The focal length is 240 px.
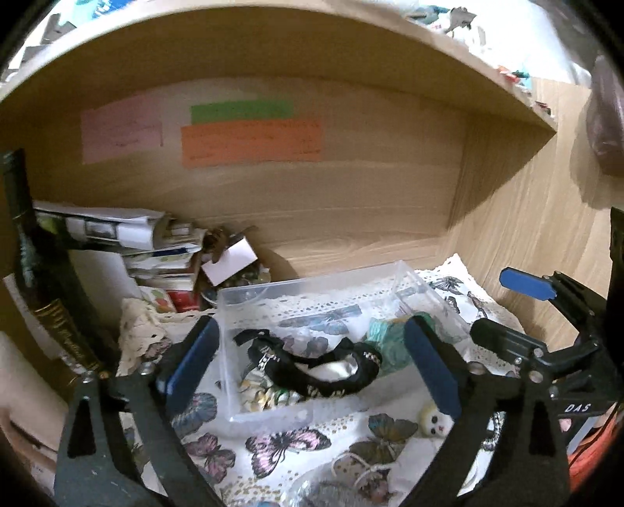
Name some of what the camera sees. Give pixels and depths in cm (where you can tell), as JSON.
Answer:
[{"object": "green cloth", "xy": [390, 339], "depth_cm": 21.8}, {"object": "small open box", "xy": [230, 257], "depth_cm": 29.9}, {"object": "dark wine bottle", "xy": [43, 281]}, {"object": "clear plastic box", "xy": [308, 291]}, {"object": "small yellow-and-white pompom", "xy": [435, 419], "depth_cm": 16.9}]

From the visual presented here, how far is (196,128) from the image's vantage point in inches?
10.48

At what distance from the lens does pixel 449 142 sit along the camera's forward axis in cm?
38.3

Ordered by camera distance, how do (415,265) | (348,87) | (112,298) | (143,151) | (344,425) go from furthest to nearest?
(415,265), (348,87), (143,151), (112,298), (344,425)

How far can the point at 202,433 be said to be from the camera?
0.547 feet

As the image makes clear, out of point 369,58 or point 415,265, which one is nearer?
point 369,58

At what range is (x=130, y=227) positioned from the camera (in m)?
0.184

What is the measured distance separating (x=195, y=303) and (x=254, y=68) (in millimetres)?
301

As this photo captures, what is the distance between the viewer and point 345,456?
0.160 m

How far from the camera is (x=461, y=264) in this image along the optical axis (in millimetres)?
416

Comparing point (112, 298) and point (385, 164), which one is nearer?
point (112, 298)

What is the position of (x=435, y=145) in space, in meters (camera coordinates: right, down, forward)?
(0.235, -0.202, 0.380)

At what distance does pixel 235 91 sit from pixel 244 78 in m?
0.022

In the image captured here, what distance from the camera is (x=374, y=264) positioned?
0.479m

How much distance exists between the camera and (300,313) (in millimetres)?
328

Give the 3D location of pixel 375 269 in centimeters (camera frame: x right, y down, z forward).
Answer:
(8.6, 2.3, 31.7)

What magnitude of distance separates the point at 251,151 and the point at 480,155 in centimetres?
42.3

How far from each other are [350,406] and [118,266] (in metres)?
0.274
